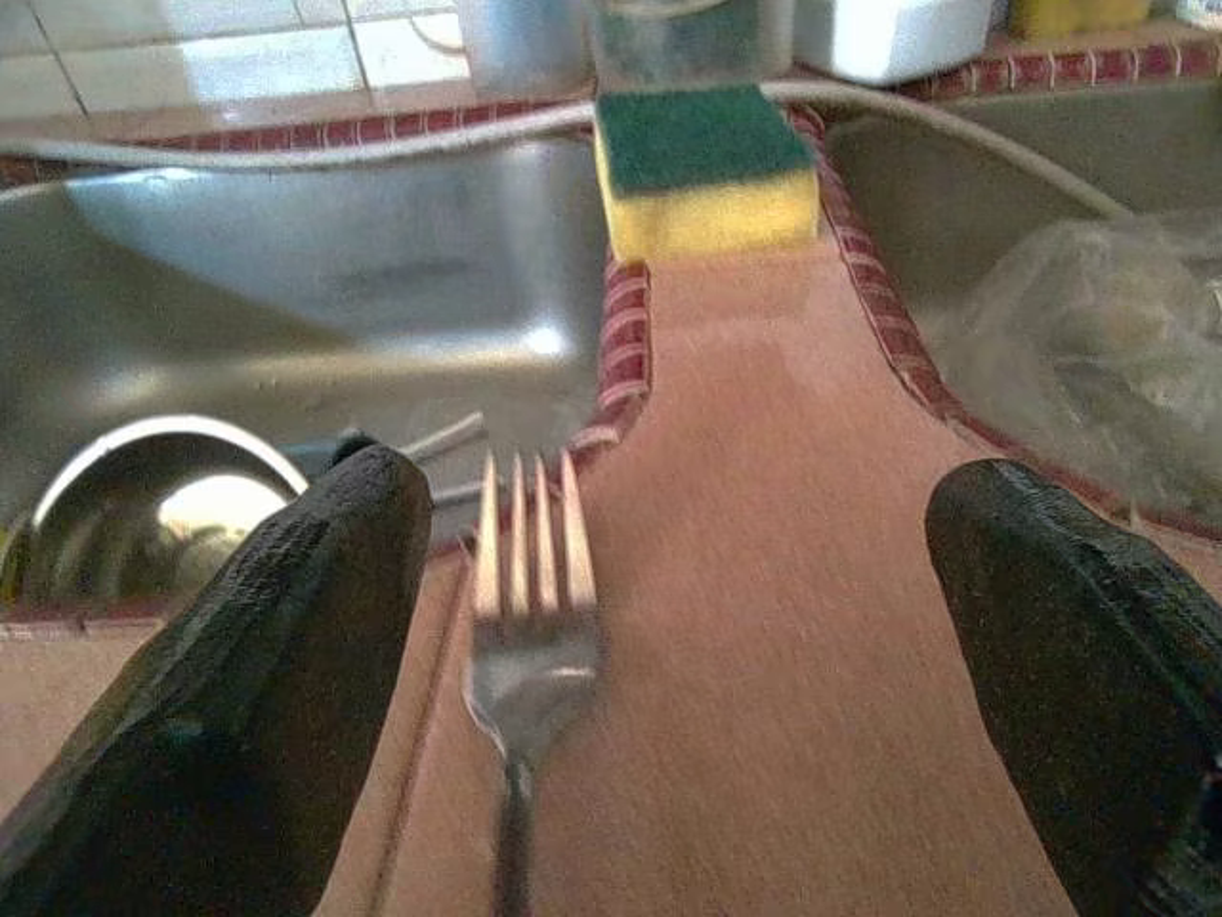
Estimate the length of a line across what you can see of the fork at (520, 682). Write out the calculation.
True size ≈ 2.3 cm
Opposite edges: (467, 678), (592, 689)
Apparent size = √((592 − 467)² + (689 − 678)²) = 125 px
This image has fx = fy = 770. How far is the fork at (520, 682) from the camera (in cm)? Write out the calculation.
Depth = focal length × true size / apparent size = 770 × 2.3 / 125 = 14.2 cm
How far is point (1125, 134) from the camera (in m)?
0.384
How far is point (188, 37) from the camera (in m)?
0.459
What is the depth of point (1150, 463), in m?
0.348
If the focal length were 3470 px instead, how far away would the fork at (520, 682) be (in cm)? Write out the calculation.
Depth = focal length × true size / apparent size = 3470 × 2.3 / 125 = 63.8 cm
